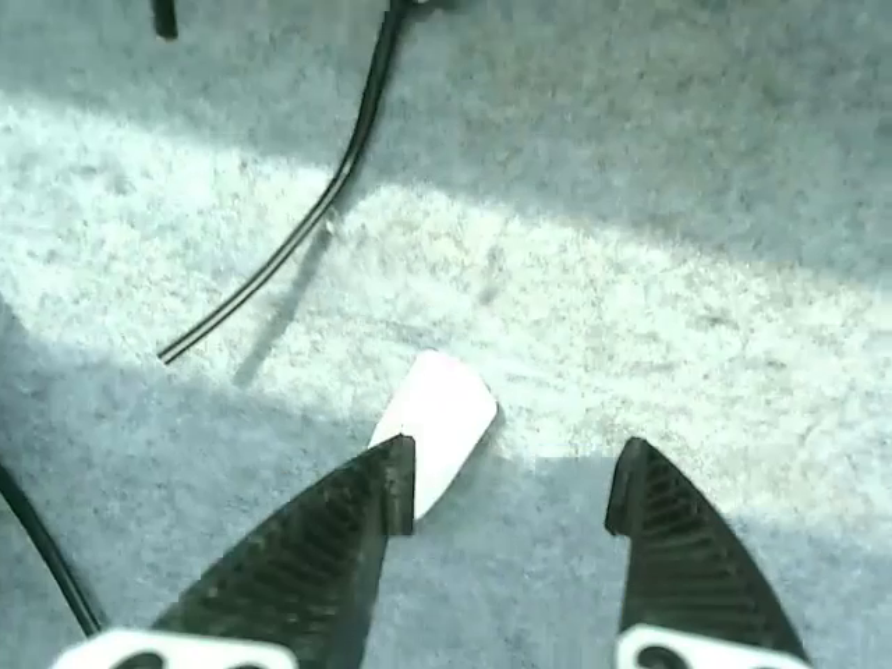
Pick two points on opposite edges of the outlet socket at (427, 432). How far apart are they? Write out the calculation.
Real span: about 3.3 cm
Edge pixels: (387, 406), (466, 458)
Apparent span = sqrt((466 - 387)^2 + (458 - 406)^2) = 95 px
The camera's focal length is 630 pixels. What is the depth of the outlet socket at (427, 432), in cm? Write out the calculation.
Distance = focal length * real span / apparent span = 630 * 3.3 / 95 = 21.9 cm
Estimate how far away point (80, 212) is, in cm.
20.1
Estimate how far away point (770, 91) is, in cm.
18.7
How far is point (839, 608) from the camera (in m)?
0.23
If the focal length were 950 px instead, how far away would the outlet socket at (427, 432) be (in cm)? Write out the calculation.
Distance = focal length * real span / apparent span = 950 * 3.3 / 95 = 33.0 cm
